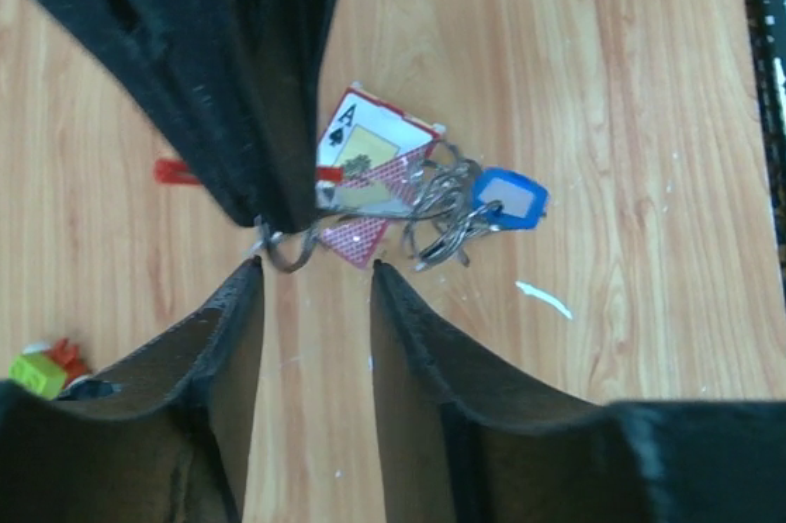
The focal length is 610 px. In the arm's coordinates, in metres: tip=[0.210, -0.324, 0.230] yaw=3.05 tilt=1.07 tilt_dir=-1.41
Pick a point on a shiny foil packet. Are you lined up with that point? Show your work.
Shiny foil packet: at (369, 141)
Spot straight below the gripper: (473, 280)
Error right in the picture: about -0.055 m
Error up in the picture: about 0.080 m
Picture right, in the arm's axes = (cos(yaw), sin(yaw)) = (cos(3.05), sin(3.05)) = (-0.996, 0.091)
Picture up, in the arm's axes = (-sin(yaw), cos(yaw)) = (-0.091, -0.996)
Move = error right * picture right + error up * picture up = -0.055 * (-0.996, 0.091) + 0.080 * (-0.091, -0.996) = (0.048, -0.085) m
Target = tip + move = (0.210, -0.324) + (0.048, -0.085) = (0.258, -0.409) m
Length of the move = sqrt(0.048^2 + (-0.085)^2) = 0.098 m
Lined up (within 0.02 m)? 0.098 >= 0.02, so no
